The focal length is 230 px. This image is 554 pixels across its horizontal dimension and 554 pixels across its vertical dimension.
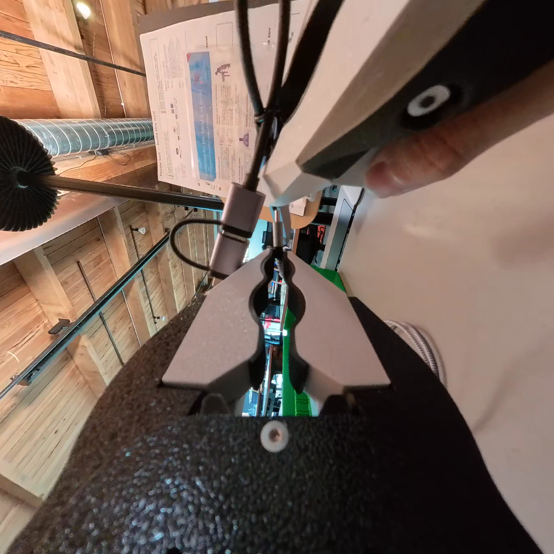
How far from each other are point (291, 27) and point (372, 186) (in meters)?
0.410

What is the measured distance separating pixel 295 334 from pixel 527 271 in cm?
15.8

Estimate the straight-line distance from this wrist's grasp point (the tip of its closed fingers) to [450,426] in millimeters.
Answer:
117

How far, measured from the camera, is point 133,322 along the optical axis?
4.516 m

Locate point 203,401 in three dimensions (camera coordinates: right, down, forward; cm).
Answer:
(-1.9, 3.2, 6.1)

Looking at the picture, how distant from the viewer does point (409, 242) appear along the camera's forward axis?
266 mm

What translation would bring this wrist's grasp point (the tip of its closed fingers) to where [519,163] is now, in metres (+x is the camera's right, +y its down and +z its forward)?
(0.159, -0.060, 0.000)

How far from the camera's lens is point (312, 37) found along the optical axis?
0.262 ft

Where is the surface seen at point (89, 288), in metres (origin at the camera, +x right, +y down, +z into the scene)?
(-2.689, 0.172, 3.335)

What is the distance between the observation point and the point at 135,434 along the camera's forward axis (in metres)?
0.054

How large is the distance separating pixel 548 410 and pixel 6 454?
4192mm

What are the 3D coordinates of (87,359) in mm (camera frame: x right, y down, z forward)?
(-2589, 1130, 3176)

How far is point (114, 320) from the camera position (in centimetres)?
399.0

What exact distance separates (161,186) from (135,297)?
6.922 feet

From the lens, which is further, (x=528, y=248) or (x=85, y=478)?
(x=528, y=248)

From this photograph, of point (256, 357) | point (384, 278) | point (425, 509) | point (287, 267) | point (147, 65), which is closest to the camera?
point (425, 509)

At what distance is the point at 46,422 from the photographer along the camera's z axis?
9.414 ft

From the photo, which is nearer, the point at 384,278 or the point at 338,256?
the point at 384,278

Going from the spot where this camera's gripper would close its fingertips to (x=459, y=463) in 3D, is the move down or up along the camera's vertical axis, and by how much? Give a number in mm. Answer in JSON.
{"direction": "down", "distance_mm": 54}

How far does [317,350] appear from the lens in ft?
0.243

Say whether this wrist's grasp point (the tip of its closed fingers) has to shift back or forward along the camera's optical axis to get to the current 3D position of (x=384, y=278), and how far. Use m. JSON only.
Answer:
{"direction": "forward", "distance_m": 0.164}

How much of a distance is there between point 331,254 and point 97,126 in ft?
9.190

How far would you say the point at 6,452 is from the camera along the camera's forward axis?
8.016 feet

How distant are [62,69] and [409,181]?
3.889 metres

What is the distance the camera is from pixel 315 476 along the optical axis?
0.044m

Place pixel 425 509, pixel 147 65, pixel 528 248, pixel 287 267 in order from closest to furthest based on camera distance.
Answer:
pixel 425 509
pixel 287 267
pixel 528 248
pixel 147 65

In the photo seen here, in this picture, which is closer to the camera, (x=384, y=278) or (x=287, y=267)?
(x=287, y=267)
